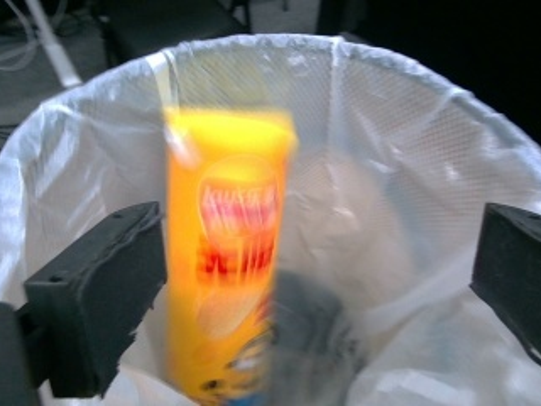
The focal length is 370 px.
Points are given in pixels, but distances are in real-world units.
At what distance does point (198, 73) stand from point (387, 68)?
0.357ft

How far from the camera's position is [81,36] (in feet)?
6.039

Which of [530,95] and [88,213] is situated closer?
[88,213]

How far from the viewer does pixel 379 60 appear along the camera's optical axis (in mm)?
206

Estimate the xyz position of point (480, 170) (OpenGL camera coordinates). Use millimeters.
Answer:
(111, 17, -187)

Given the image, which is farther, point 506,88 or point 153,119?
point 506,88

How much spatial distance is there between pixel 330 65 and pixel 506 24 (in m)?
0.666

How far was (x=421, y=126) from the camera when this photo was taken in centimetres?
20.7

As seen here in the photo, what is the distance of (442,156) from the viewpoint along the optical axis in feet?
0.669

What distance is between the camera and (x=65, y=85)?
159.6cm

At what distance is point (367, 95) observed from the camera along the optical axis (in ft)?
0.724

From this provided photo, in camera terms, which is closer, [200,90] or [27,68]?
[200,90]

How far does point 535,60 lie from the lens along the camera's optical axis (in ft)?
2.146

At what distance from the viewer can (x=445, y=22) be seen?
0.770 m

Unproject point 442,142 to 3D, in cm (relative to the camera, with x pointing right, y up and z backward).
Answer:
(9.7, 3.4, -20.1)

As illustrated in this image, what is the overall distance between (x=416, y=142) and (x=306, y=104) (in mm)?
73

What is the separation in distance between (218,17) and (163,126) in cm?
117.1
